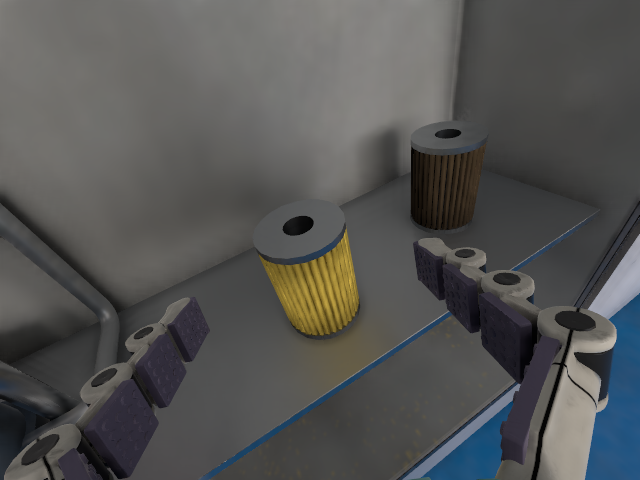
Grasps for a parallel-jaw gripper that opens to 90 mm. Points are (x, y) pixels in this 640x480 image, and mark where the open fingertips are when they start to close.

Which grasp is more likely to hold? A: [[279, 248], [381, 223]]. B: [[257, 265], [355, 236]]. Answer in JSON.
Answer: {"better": "B", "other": "finger_hits_object"}

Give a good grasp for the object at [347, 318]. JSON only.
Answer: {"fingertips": [[253, 272], [360, 237]]}

